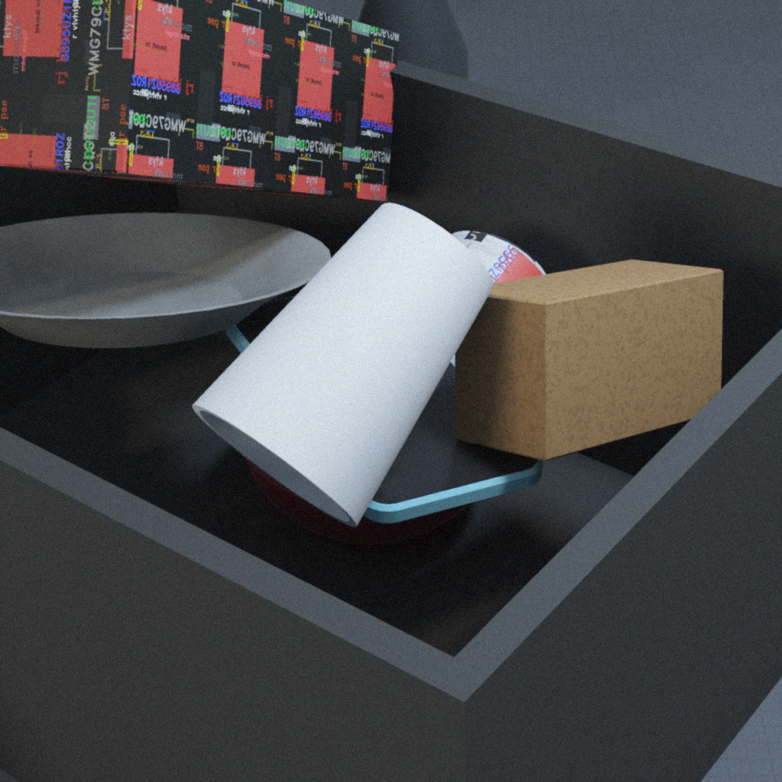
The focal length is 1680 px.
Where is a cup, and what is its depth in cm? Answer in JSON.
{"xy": [351, 362], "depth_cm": 53.8}
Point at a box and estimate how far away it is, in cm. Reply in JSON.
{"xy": [589, 357], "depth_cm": 58.4}
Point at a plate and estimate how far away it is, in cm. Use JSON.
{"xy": [145, 276], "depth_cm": 71.2}
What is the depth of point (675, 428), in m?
0.74
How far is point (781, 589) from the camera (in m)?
0.62
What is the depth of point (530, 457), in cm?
60.1
